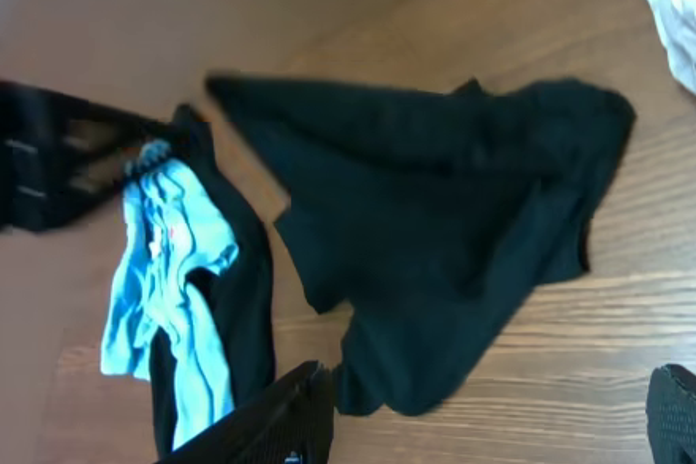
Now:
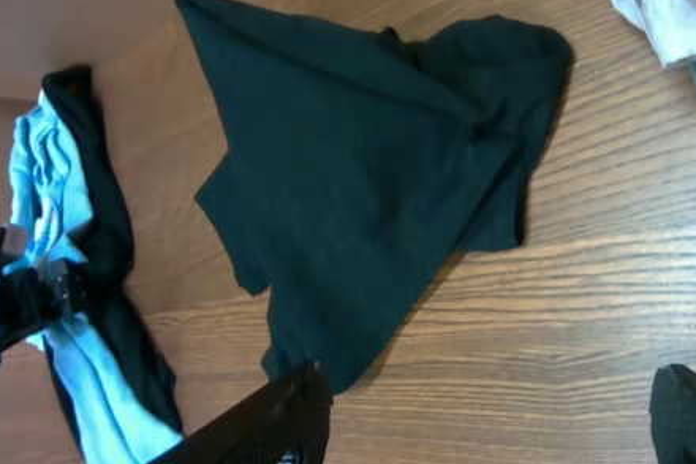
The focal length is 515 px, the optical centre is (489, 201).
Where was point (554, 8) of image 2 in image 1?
[620, 75]
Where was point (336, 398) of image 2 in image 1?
[390, 413]
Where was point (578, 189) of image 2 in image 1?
[634, 229]
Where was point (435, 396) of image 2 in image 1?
[489, 414]
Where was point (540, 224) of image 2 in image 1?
[599, 259]
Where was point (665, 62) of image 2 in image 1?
out of view
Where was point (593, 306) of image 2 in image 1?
[645, 334]
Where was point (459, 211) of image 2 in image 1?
[524, 244]
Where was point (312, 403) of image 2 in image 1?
on the gripper
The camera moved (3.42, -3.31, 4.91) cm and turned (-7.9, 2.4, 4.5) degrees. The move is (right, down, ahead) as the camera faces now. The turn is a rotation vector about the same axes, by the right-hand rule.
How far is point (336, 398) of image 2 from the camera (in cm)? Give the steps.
Match in image 1: (390, 413)
Lens distortion: small
Without the rotation = (390, 413) rotated by (7.9, -2.4, -4.5) degrees = (386, 343)
Disparity in y = 343 − 398 = -55 px
Pixels from centre = 343 − 201 = 142 px
Depth = (focal length × move down − pixels from centre × move ahead) / disparity = (515 × (-3.31) − 142 × 4.91) / (-55) = (-1704.65 − 697.22) / (-55) = -2401.87 / (-55) = 43.7 cm
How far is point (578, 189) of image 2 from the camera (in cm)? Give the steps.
Match in image 1: (634, 229)
Lens distortion: small
Without the rotation = (634, 229) rotated by (7.9, -2.4, -4.5) degrees = (610, 147)
Disparity in y = 147 − 189 = -42 px
Pixels from centre = 147 − 201 = -54 px
Depth = (focal length × move down − pixels from centre × move ahead) / disparity = (515 × (-3.31) − (-54) × 4.91) / (-42) = (-1704.65 − (-265.14)) / (-42) = -1439.51 / (-42) = 34.3 cm
